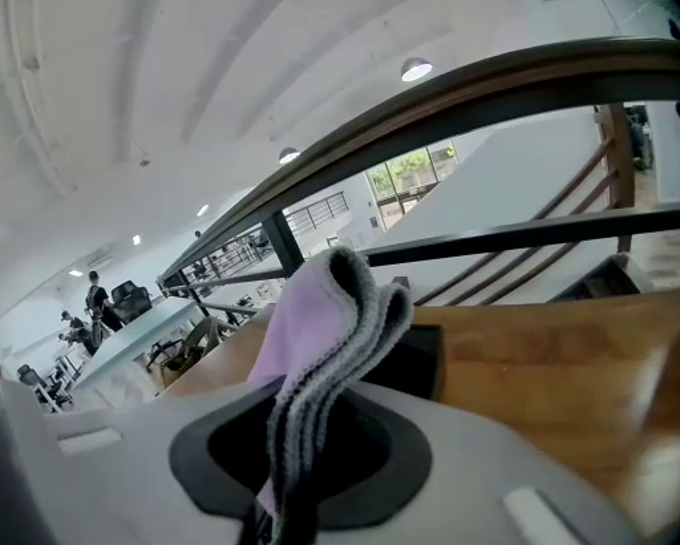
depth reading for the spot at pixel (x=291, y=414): 7.0 centimeters
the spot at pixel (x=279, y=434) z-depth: 6.9 centimeters
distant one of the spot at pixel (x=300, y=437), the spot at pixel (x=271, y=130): the spot at pixel (x=271, y=130)
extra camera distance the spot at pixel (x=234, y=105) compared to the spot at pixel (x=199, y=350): 259.0 centimeters
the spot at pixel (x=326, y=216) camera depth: 665.8 centimeters
